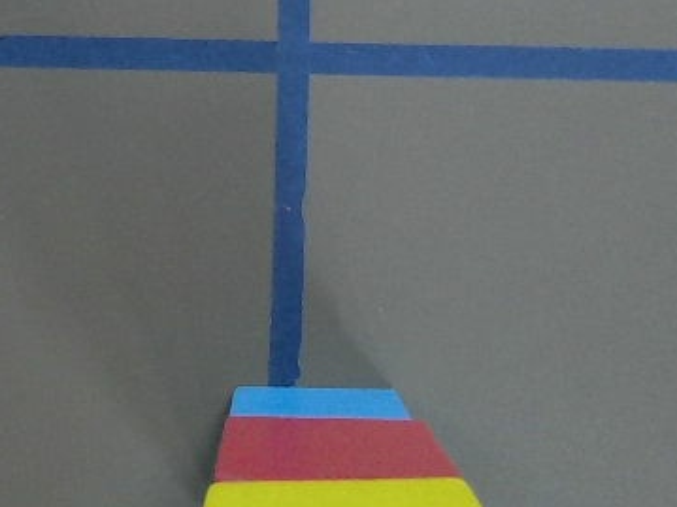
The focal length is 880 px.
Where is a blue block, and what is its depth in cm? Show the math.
Pixel: (251, 402)
Edge pixels: (233, 401), (402, 404)
Span in the image = √((402 − 233)² + (404 − 401)²) = 169 px
True span ≈ 4.9 cm
Depth = focal length × true span ÷ span in the image = 880 × 4.9 ÷ 169 = 25.5 cm
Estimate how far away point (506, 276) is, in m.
0.272
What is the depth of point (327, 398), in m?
0.260
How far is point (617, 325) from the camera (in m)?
0.272
